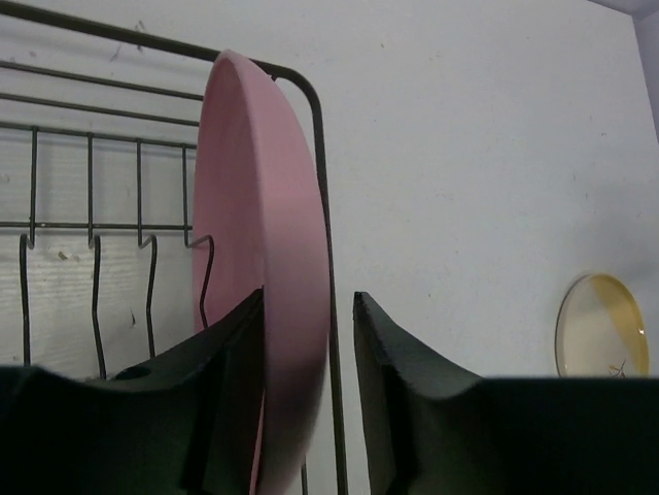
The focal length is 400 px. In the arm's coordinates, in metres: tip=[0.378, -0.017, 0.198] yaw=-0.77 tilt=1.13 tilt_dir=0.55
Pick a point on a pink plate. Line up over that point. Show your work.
Pink plate: pixel (280, 205)
Going straight down, the gripper lands at: (312, 298)
Error right in the image: about -0.022 m
Error up in the image: about 0.026 m
Image right, in the arm's axes = (cos(yaw), sin(yaw)) = (cos(-0.77), sin(-0.77)) = (0.718, -0.696)
Image up, in the arm's axes = (-sin(yaw), cos(yaw)) = (0.696, 0.718)
Move = error right * image right + error up * image up = -0.022 * (0.718, -0.696) + 0.026 * (0.696, 0.718) = (0.002, 0.034) m
New position = tip + move = (0.378, -0.017) + (0.002, 0.034) = (0.380, 0.017) m
Length of the move = sqrt(0.002^2 + 0.034^2) = 0.034 m
Lined up already (within 0.02 m)? 0.034 >= 0.02, so no
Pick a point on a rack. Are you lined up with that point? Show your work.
Rack: pixel (104, 226)
Going straight down, the gripper lands at: (312, 298)
Error right in the image: about -0.077 m
Error up in the image: about 0.056 m
Image right, in the arm's axes = (cos(yaw), sin(yaw)) = (cos(-0.77), sin(-0.77)) = (0.718, -0.696)
Image up, in the arm's axes = (-sin(yaw), cos(yaw)) = (0.696, 0.718)
Move = error right * image right + error up * image up = -0.077 * (0.718, -0.696) + 0.056 * (0.696, 0.718) = (-0.016, 0.094) m
New position = tip + move = (0.378, -0.017) + (-0.016, 0.094) = (0.362, 0.077) m
Length of the move = sqrt((-0.016)^2 + 0.094^2) = 0.095 m
Lined up (within 0.02 m)? 0.095 >= 0.02, so no
